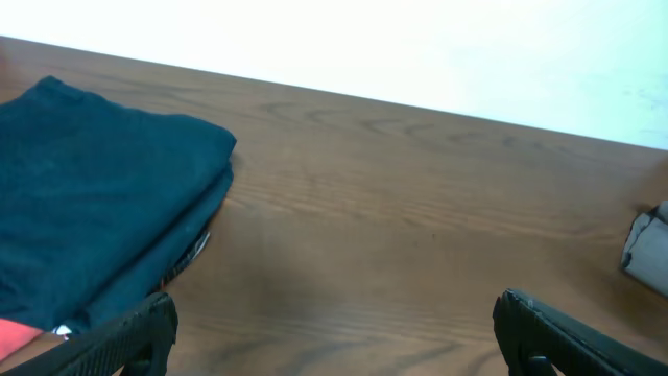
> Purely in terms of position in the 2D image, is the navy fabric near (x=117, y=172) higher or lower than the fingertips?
higher
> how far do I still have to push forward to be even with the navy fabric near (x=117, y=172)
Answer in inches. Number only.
10.0
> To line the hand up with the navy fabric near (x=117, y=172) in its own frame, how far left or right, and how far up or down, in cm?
22.9 left, then 6.8 down
